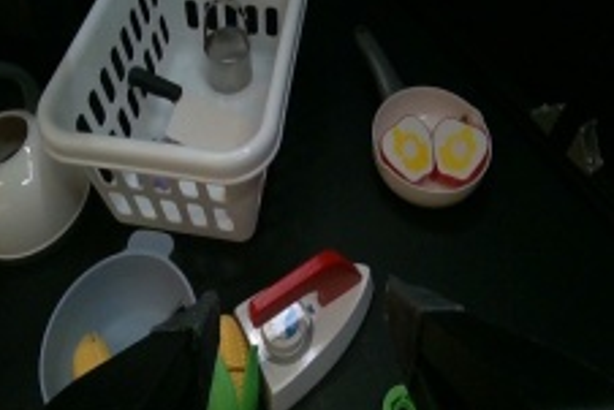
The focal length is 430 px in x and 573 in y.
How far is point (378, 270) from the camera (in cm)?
40.3
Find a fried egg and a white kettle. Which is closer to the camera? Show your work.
Fried egg: pixel (436, 145), depth ≈ 43.3 cm
White kettle: pixel (4, 180), depth ≈ 38.8 cm
Comparison: 38.8 < 43.3
Answer: white kettle
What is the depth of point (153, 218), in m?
0.40
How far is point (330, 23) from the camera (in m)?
0.59
